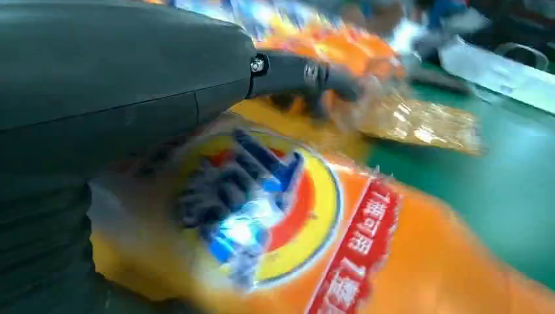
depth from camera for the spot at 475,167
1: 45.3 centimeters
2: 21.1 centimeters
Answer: 2: 21.1 centimeters
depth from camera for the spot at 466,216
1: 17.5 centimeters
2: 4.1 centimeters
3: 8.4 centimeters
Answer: 1: 17.5 centimeters
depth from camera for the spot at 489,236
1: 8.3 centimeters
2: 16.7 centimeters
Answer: 2: 16.7 centimeters
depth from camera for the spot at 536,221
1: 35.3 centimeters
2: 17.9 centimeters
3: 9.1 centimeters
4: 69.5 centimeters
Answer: 2: 17.9 centimeters
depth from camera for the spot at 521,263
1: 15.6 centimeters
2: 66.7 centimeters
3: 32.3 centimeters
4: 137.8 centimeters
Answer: 1: 15.6 centimeters
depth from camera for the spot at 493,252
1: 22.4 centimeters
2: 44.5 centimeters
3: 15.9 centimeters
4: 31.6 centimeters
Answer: 3: 15.9 centimeters
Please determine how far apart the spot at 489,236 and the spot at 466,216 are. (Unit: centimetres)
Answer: 1.6 centimeters.
